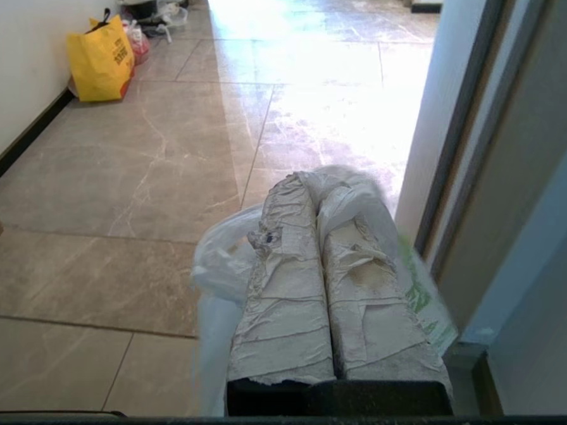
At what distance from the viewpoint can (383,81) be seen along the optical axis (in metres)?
1.608

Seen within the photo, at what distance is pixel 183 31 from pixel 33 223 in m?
1.306

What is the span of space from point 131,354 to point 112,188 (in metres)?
0.546

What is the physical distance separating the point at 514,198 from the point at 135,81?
5.048ft

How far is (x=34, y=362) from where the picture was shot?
32.36 inches

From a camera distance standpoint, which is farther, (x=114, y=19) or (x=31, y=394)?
(x=114, y=19)

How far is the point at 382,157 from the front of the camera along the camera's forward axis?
1.269 m

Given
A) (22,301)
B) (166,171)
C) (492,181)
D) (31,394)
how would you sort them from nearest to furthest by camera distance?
(492,181) → (31,394) → (22,301) → (166,171)

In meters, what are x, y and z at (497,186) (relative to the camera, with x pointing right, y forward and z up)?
(0.257, 0.495, 0.032)

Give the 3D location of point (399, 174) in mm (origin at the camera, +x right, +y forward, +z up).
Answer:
(342, 1217, 113)

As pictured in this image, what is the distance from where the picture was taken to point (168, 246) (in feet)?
3.389

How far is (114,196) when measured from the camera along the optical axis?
1171mm

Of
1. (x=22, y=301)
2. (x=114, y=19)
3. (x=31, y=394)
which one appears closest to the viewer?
(x=31, y=394)

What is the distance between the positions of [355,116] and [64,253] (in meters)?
1.005

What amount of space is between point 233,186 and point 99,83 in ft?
2.305

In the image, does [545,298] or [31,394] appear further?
[31,394]

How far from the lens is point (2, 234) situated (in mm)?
1072

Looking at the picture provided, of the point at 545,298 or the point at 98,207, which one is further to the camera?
the point at 98,207

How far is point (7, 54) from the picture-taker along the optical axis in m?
1.253

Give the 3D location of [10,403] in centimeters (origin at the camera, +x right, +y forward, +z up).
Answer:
(-52.2, 76.9, -36.6)

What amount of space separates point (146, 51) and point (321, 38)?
31.11 inches

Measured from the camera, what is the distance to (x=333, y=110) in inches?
57.71

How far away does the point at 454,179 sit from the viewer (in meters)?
0.540
